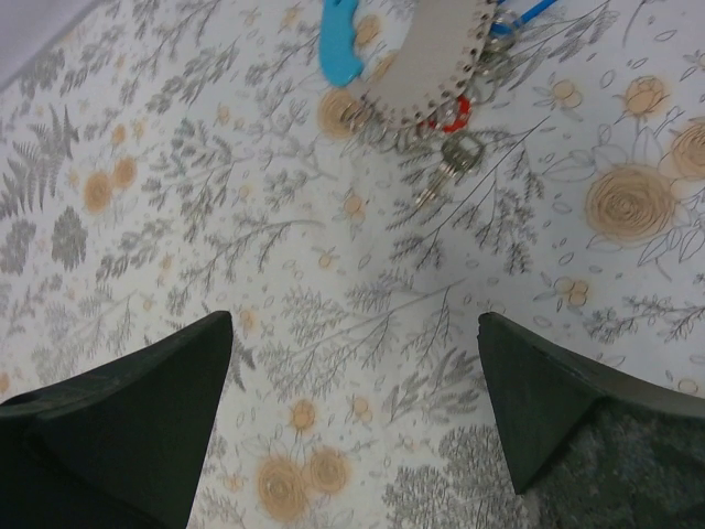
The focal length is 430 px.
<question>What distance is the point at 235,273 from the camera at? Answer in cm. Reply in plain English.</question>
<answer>The camera is separated from the point at 235,273 by 32.6 cm.</answer>
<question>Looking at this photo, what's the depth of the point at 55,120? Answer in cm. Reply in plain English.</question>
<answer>Relative to the camera, the point at 55,120 sits at a depth of 43.7 cm.</answer>
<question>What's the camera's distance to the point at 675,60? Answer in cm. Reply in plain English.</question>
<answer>Along the camera's viewing axis, the point at 675,60 is 21.3 cm out.</answer>
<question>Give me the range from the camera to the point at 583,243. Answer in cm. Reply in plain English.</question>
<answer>Relative to the camera, the point at 583,243 sits at a depth of 22.7 cm.</answer>
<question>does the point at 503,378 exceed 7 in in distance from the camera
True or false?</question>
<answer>false</answer>
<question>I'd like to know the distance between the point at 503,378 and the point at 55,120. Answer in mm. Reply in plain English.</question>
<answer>Measured point to point, the point at 503,378 and the point at 55,120 are 506 mm apart.</answer>
